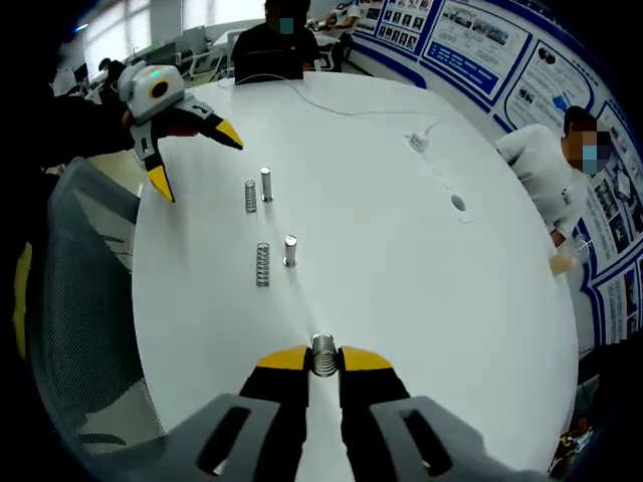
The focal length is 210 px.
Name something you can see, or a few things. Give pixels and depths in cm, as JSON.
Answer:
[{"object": "spring", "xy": [322, 346], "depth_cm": 11.9}]

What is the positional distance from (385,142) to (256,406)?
1.613 ft

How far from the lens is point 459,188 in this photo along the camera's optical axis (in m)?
0.40

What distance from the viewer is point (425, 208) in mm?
346

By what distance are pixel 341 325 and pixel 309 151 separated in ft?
0.98

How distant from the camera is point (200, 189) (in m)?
0.29

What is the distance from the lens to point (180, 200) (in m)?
0.27

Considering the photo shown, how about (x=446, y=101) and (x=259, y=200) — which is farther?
(x=446, y=101)

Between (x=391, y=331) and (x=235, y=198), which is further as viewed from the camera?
(x=235, y=198)

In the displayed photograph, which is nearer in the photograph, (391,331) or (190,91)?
(391,331)

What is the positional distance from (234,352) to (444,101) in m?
1.21

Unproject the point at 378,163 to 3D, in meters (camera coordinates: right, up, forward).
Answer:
(0.102, 0.164, 0.377)

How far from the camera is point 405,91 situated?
0.65m

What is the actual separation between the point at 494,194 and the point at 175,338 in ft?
2.45

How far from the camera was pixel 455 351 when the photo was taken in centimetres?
23.9

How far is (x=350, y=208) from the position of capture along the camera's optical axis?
0.31 meters

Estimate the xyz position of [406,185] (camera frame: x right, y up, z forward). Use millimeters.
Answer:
(151, 117, 362)

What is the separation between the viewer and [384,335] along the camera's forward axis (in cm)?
23.8
